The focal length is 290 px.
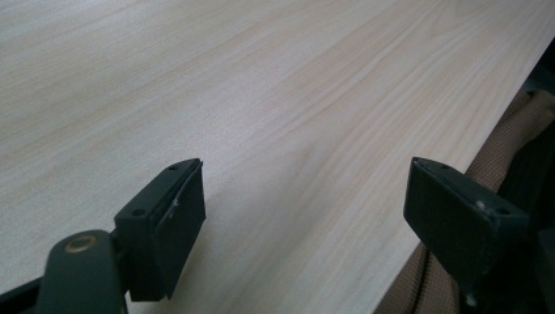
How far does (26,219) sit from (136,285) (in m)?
0.07

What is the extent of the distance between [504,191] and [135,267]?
0.28 meters

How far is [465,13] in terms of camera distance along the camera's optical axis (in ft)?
0.74

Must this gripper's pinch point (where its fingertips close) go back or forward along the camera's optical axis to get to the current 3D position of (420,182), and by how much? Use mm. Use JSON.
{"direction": "back", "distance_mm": 23}

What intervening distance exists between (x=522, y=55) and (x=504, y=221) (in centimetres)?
23.1

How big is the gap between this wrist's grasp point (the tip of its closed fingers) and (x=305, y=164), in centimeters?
2.9

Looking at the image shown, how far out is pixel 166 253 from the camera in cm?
6.8

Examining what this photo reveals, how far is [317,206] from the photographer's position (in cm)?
13.5

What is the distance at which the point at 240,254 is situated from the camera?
120 millimetres

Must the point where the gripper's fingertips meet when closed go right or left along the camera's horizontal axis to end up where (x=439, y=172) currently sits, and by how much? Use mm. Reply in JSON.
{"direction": "right", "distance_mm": 40}

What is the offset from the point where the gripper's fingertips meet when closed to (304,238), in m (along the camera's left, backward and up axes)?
(-0.002, -0.015, -0.029)

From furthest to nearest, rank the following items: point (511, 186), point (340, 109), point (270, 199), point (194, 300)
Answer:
point (511, 186)
point (340, 109)
point (270, 199)
point (194, 300)

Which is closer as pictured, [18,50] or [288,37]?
[18,50]

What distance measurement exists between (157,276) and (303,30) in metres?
0.16

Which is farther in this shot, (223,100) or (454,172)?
(223,100)

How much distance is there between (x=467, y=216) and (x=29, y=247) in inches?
5.66

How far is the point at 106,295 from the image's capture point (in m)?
0.05

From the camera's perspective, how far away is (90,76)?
13.1cm

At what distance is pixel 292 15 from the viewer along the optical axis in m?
0.18

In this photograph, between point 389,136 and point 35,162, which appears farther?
point 389,136

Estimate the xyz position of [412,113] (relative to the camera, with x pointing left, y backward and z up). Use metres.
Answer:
(-0.082, -0.171, 0.027)

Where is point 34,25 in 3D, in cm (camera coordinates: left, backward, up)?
(11.6, -13.4, 6.3)

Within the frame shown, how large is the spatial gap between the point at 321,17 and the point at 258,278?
0.16 metres

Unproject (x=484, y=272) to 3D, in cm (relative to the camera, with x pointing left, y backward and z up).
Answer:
(-5.0, -6.9, -2.8)

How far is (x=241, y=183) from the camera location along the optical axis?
5.14 inches

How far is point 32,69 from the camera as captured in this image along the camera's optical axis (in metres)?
0.13

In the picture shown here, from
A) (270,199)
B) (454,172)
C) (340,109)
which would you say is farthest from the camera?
(340,109)
